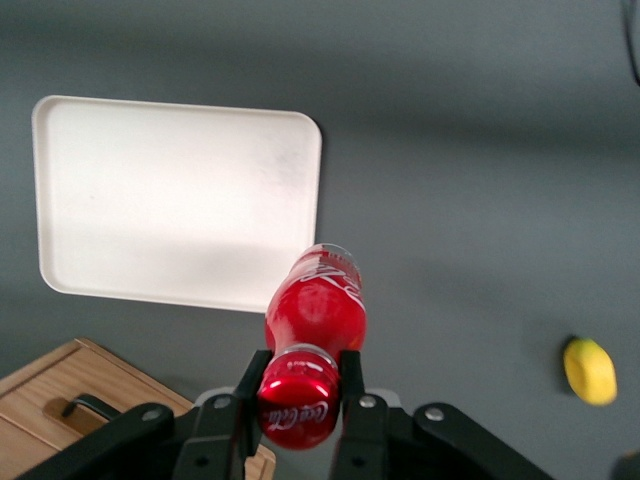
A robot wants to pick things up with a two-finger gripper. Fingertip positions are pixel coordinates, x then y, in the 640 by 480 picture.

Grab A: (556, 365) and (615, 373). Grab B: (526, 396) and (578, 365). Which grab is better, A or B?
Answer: A

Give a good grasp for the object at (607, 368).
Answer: [[555, 372], [614, 366]]

